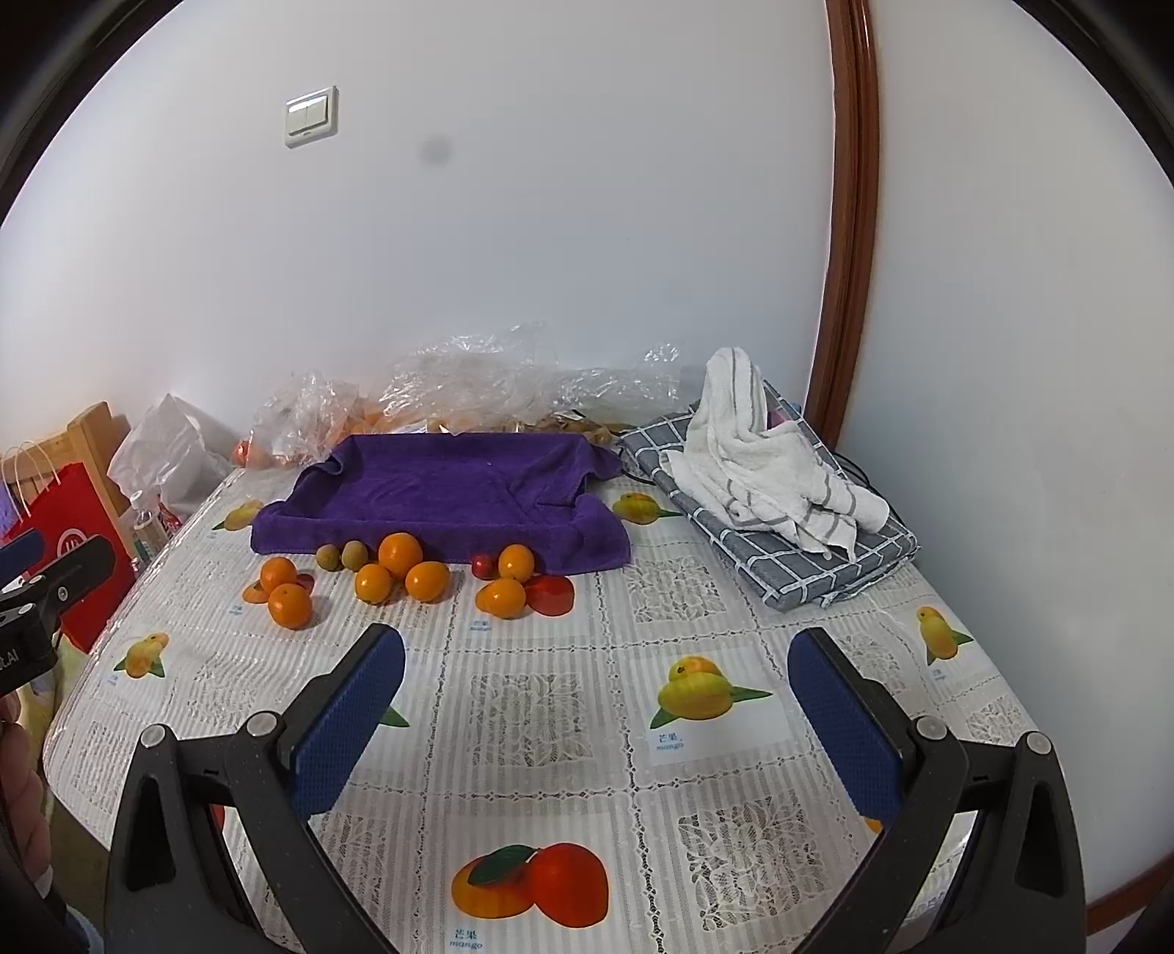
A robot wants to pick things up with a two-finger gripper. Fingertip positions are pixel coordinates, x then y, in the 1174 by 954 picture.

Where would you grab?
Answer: [[282, 643], [307, 586]]

